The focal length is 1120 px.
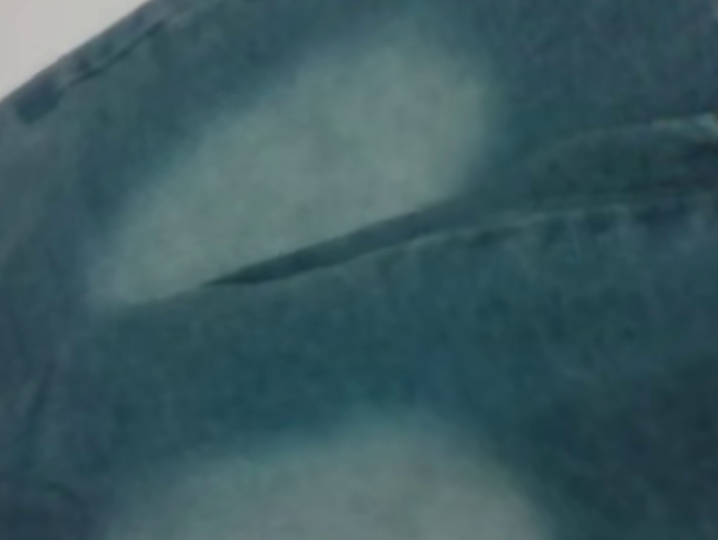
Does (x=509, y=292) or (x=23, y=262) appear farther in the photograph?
(x=23, y=262)

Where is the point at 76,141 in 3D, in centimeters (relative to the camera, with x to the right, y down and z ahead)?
(-10.8, -4.9, 44.6)

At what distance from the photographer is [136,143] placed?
422 millimetres

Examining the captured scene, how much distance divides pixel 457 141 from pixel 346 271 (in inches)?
2.02

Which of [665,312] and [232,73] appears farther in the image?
[232,73]

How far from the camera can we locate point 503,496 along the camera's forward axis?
0.277 m

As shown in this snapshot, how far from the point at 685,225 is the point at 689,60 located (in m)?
0.047

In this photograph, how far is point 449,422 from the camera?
0.956ft

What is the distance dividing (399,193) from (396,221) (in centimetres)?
1.0

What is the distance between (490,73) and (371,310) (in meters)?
0.079

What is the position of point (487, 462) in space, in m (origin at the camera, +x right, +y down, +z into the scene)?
(0.033, 0.049, 0.283)

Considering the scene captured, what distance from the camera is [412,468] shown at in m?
0.297

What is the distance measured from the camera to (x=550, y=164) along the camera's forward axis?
283mm

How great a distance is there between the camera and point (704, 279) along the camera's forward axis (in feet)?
0.822

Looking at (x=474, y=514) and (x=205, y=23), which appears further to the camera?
(x=205, y=23)

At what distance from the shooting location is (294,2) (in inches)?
15.23

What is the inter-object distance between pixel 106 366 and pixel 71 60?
0.161 m

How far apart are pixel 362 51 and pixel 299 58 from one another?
28 mm

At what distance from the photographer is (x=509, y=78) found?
317mm

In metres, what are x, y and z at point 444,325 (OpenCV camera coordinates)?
(0.022, 0.014, 0.290)

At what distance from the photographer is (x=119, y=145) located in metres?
0.427
